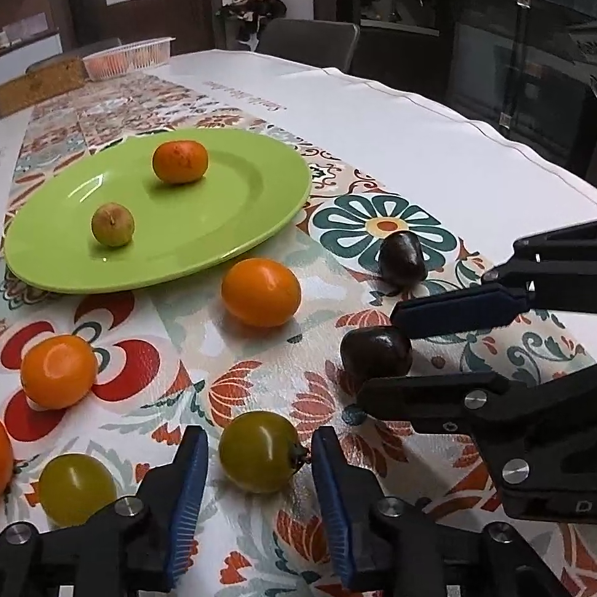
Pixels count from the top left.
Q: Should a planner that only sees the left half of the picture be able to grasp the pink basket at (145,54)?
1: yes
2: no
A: 1
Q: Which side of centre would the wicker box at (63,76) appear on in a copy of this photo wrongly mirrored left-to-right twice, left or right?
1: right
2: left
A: 2
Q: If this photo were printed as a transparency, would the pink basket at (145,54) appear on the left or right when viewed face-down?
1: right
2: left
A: 1
